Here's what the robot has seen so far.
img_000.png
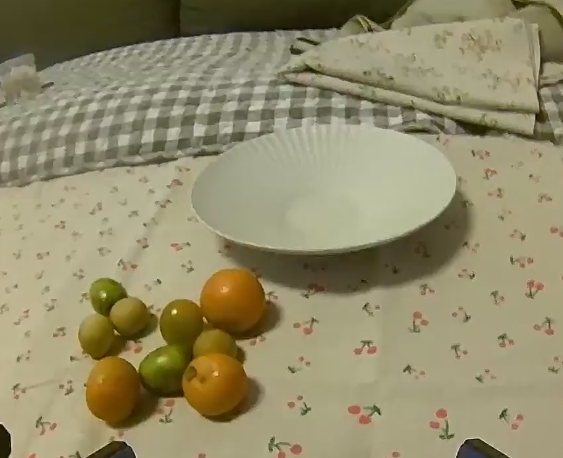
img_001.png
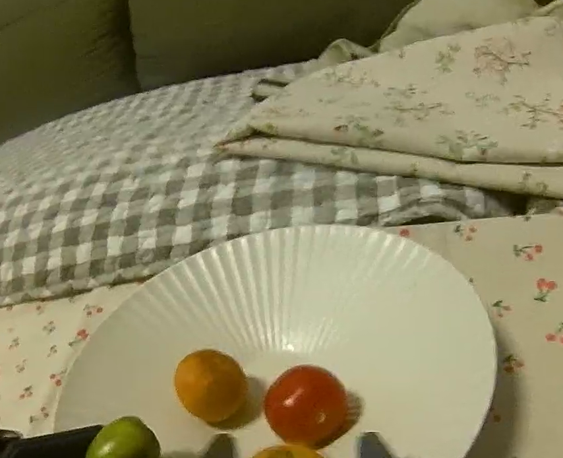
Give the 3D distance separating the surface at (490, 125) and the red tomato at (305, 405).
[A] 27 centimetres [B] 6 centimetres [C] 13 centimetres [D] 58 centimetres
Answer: A
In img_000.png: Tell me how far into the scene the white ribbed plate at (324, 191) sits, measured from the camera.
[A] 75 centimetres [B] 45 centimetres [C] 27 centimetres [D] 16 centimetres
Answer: B
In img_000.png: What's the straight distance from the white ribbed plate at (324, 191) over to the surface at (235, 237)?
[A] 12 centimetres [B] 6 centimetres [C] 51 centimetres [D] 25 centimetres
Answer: A
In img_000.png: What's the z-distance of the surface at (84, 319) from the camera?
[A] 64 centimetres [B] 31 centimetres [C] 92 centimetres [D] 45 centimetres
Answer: B
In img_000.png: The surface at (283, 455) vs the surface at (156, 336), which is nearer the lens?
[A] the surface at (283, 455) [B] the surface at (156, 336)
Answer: A
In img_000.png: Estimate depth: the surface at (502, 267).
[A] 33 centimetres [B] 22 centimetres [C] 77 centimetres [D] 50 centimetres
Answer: A
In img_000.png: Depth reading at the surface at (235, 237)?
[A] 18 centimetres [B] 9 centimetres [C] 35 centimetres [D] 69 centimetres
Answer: C
